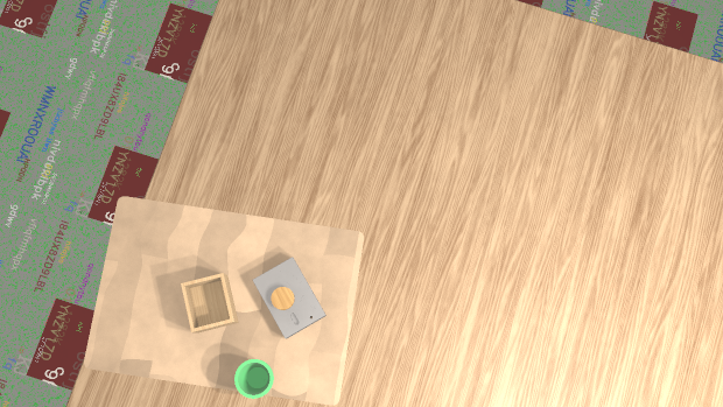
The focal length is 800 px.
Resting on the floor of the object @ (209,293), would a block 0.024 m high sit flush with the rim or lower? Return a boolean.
True
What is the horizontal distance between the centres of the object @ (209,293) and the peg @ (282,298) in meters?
0.107
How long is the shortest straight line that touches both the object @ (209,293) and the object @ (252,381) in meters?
0.059
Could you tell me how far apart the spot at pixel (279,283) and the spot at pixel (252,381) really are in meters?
0.148
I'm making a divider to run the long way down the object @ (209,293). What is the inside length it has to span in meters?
0.062
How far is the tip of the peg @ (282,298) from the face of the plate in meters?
0.010
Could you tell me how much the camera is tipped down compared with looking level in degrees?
79
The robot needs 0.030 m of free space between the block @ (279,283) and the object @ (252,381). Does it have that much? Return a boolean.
True
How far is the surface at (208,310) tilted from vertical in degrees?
90
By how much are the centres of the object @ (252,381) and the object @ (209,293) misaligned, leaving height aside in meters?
0.128
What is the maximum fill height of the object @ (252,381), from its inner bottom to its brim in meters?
0.043
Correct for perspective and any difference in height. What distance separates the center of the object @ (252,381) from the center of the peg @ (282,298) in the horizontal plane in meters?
0.120
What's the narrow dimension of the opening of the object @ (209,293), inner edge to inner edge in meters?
0.053
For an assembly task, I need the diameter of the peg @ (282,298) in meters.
0.034
